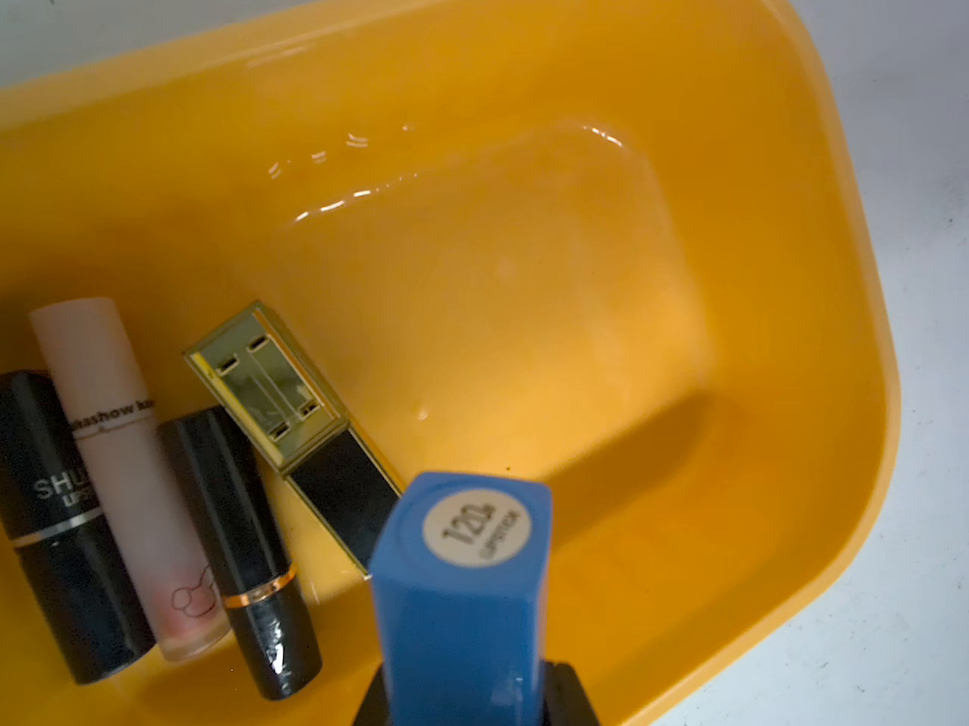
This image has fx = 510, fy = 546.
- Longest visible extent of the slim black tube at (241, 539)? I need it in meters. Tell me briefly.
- Approximately 0.080 m.
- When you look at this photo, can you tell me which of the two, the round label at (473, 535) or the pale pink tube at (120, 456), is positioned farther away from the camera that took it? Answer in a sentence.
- The more distant is the pale pink tube.
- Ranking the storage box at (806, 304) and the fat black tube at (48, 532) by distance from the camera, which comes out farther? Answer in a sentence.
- The more distant is the storage box.
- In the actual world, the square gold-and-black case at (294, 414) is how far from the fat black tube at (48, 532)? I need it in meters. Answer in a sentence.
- That's roughly 0.064 m.
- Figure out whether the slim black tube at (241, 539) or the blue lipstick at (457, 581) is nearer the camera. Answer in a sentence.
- The blue lipstick is in front.
